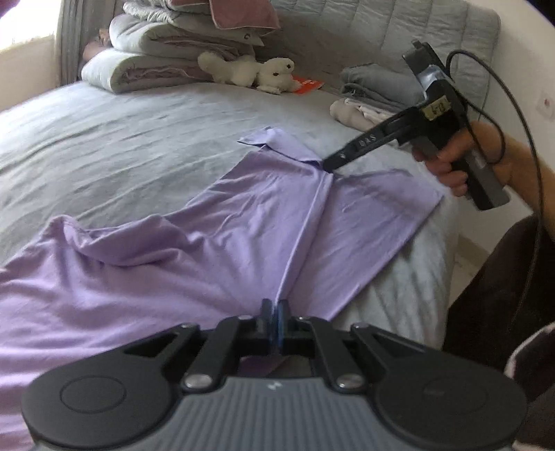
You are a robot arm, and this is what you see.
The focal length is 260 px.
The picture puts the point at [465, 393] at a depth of 4.5 cm.
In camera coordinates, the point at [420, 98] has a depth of 45.0 cm.
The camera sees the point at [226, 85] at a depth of 68.2 cm.
